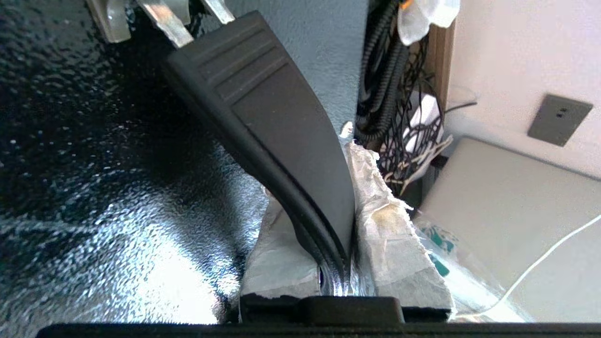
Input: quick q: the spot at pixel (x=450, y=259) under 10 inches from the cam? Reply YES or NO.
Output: NO
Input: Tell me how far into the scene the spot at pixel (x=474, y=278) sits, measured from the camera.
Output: about 30.0 inches
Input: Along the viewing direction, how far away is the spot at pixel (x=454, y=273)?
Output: about 29.3 inches
